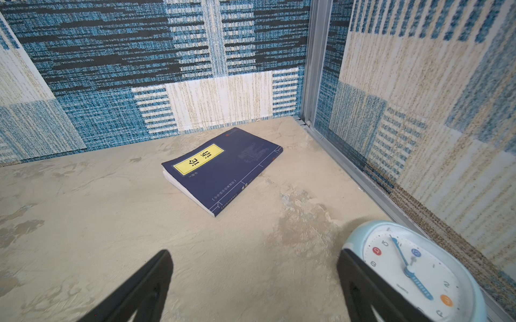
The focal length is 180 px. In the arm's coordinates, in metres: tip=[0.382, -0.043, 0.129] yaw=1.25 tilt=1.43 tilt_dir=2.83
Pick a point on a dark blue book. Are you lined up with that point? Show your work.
Dark blue book: pixel (223, 167)
Where the gripper would land if it went straight down: below the picture
Gap right in the picture ~ -0.066 m
Gap up in the picture ~ 0.217 m
Picture right, in the arm's axes = (cos(yaw), sin(yaw)) = (cos(1.25), sin(1.25)) = (0.315, 0.949)
Picture up, in the arm's axes = (-sin(yaw), cos(yaw)) = (-0.949, 0.315)
Move = gap right * picture right + gap up * picture up = -0.066 * (0.315, 0.949) + 0.217 * (-0.949, 0.315) = (-0.227, 0.006) m
Goal = tip + move = (0.382, -0.043) + (-0.227, 0.006) = (0.155, -0.037) m
Length of the move = sqrt((-0.227)**2 + 0.006**2) = 0.227 m
Lined up (within 0.02 m)? 0.227 >= 0.02, so no
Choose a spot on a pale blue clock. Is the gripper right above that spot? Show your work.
Pale blue clock: pixel (413, 273)
Where the gripper would land if it went straight down: below the picture
Gap right in the picture ~ 0.136 m
Gap up in the picture ~ 0.031 m
Picture right, in the arm's axes = (cos(yaw), sin(yaw)) = (cos(1.25), sin(1.25)) = (0.315, 0.949)
Picture up, in the arm's axes = (-sin(yaw), cos(yaw)) = (-0.949, 0.315)
Move = gap right * picture right + gap up * picture up = 0.136 * (0.315, 0.949) + 0.031 * (-0.949, 0.315) = (0.013, 0.139) m
Goal = tip + move = (0.382, -0.043) + (0.013, 0.139) = (0.395, 0.096) m
Length of the move = sqrt(0.013**2 + 0.139**2) = 0.140 m
Lined up (within 0.02 m)? 0.140 >= 0.02, so no
